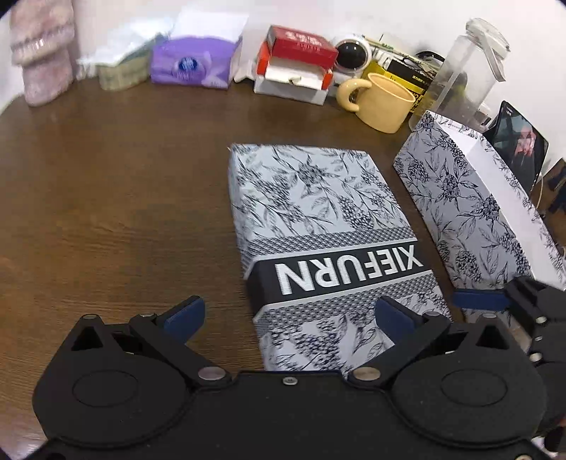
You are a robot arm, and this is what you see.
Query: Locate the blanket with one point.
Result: Not in the image.
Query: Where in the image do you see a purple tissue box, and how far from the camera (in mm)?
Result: <193, 65>, 325mm
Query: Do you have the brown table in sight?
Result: Yes.
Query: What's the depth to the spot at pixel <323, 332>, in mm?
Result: 167mm.
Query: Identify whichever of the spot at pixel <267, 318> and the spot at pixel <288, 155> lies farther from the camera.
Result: The spot at pixel <288, 155>.
